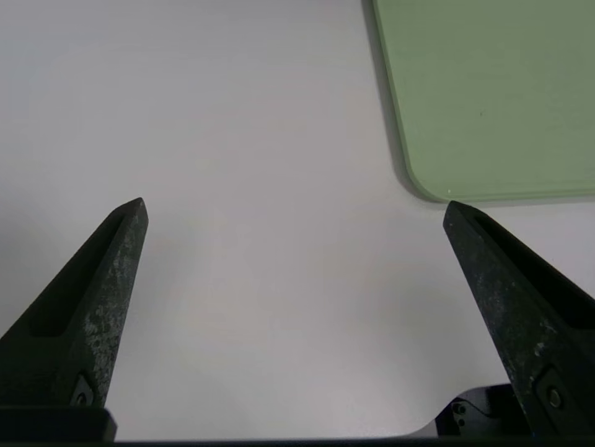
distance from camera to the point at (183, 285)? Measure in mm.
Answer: 284 mm
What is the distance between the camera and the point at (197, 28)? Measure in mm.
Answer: 348 mm
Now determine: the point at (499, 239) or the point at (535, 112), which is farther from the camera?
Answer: the point at (535, 112)
